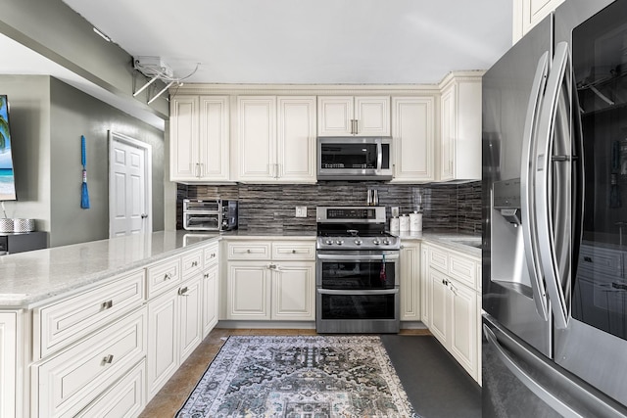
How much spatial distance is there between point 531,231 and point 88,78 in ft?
8.99

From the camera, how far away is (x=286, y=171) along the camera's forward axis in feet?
11.4

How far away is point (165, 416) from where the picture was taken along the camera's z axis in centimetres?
194

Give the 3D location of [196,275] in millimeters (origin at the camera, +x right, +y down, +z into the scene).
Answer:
(-846, 481, 2557)

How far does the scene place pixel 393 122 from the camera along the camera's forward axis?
3469mm

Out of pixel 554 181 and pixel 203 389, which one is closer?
pixel 554 181

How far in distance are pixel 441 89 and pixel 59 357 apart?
348cm

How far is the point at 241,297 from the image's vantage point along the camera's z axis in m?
3.26

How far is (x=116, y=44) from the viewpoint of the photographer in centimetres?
259

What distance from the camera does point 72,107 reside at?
3.33m

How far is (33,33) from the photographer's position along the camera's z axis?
72.7 inches

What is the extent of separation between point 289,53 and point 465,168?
5.88 feet

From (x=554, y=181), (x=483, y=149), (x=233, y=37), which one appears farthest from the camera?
(x=233, y=37)

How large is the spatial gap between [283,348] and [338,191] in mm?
1683

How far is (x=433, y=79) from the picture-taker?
332cm

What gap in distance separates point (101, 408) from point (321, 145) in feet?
8.51

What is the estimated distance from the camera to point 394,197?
3.79 metres

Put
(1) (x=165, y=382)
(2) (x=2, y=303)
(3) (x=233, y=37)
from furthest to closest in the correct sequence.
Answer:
1. (3) (x=233, y=37)
2. (1) (x=165, y=382)
3. (2) (x=2, y=303)

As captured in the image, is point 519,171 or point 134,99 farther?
point 134,99

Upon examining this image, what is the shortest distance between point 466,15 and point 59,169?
11.5 ft

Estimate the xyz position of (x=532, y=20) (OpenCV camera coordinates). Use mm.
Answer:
(721, -622, 1165)

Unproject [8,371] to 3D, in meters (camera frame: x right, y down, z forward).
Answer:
(-0.88, 0.47, 1.02)
